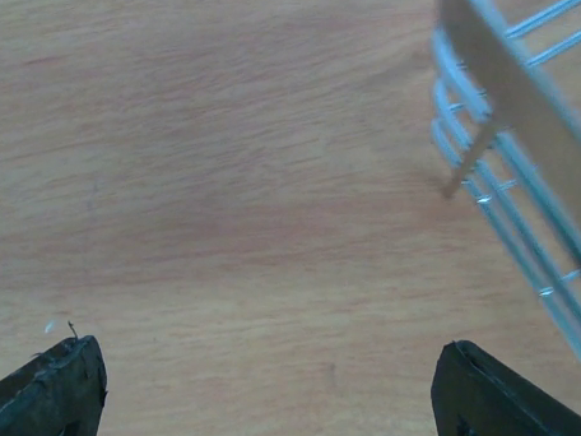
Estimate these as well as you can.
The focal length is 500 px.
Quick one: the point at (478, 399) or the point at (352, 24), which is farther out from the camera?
the point at (352, 24)

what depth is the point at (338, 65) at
about 185mm

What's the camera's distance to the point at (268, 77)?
about 186mm

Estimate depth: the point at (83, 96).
about 189mm

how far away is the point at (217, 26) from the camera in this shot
about 190mm

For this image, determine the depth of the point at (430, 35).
about 185mm

